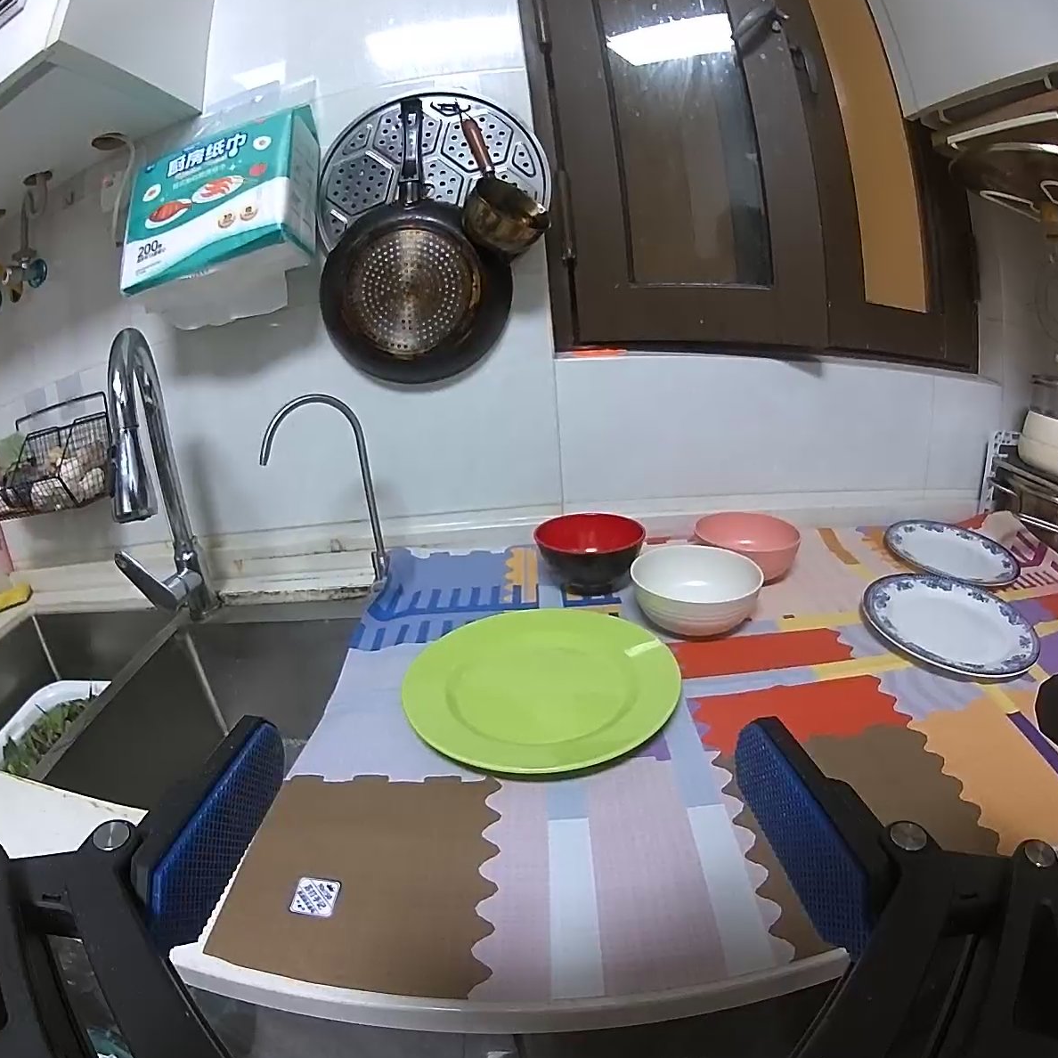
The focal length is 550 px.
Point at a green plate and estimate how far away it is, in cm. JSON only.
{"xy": [541, 692], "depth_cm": 42.1}
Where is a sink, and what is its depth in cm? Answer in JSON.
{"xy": [98, 672], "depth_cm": 72.5}
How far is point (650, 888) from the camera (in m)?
0.251
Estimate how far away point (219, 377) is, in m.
0.620
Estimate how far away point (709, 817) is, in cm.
29.1
